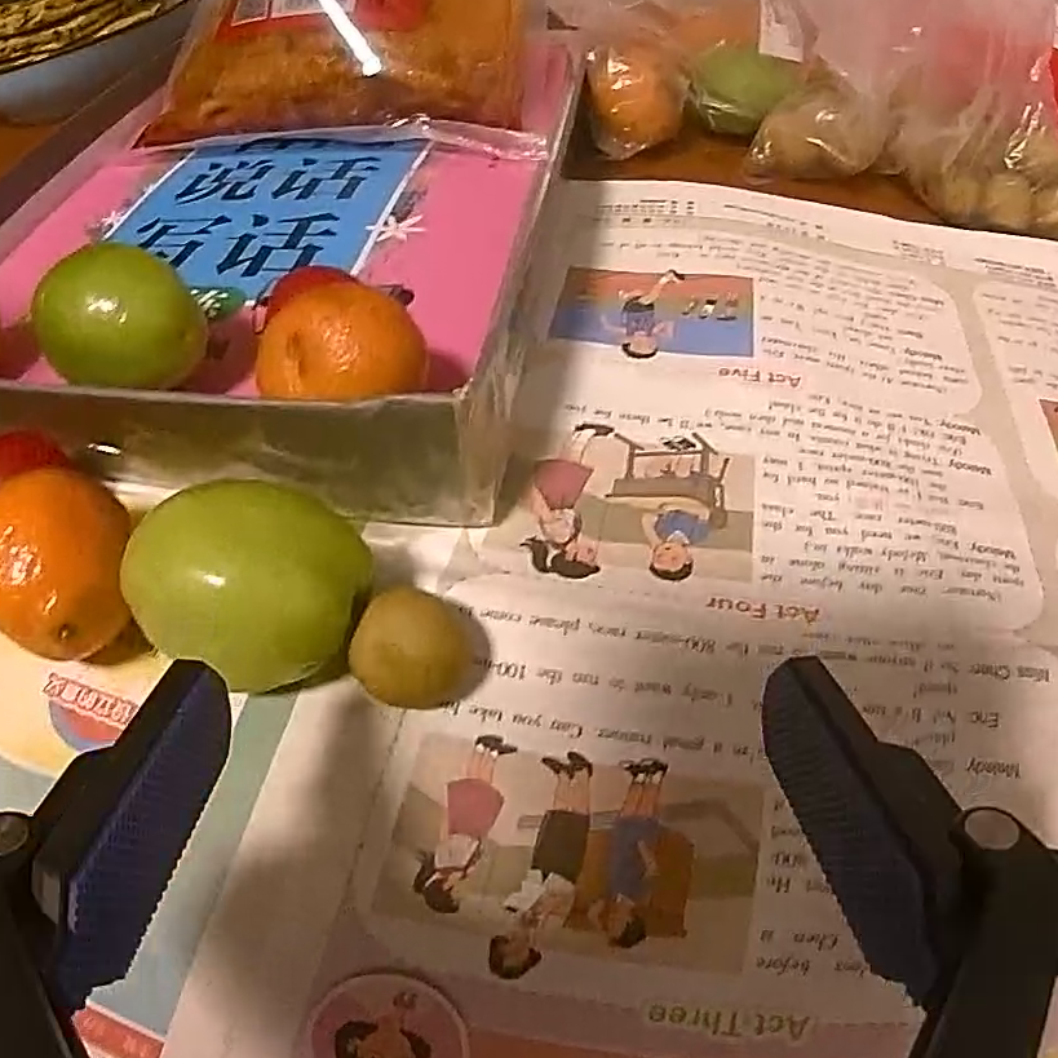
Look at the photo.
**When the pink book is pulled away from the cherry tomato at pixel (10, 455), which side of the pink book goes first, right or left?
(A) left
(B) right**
B

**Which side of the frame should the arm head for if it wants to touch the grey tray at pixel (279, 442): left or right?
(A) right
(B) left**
B

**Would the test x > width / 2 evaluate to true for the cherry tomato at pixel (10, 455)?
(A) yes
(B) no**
B

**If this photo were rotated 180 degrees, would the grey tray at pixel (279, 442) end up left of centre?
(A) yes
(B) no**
B

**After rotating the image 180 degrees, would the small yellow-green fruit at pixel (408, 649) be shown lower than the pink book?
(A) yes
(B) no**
B

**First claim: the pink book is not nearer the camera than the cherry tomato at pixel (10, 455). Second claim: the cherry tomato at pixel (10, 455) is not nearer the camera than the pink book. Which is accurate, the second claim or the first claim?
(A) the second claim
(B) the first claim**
B

